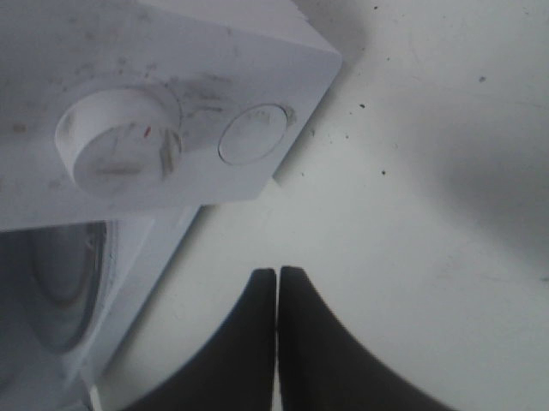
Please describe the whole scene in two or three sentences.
A white, box-like object with a raised round knob and a flat circular button occupies the upper left, with a grey, rounded recessed area below its front panel. The pale surface beside it is largely empty, apart from small dark specks and soft shadows. Two dark, pointed gripper fingers extend upward from the bottom edge of the view.
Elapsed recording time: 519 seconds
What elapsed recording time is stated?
519 seconds
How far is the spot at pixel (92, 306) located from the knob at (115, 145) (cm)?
22.8
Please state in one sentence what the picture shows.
The picture shows part of a white appliance-like object with a protruding round knob and a flat circular button, standing on a pale surface with dark gripper fingers in the foreground.
